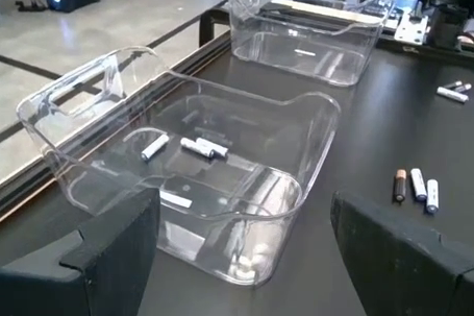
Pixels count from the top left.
To slide the white battery at (156, 145) away from the copper-tipped battery at (399, 177), which way do I push it, left or right, from the camera's view? -> left
If the copper-tipped battery at (399, 177) were nudged slightly to the right from the camera's view, would the copper-tipped battery at (399, 177) and the white battery at (156, 145) end up further apart or closer together? -> further apart
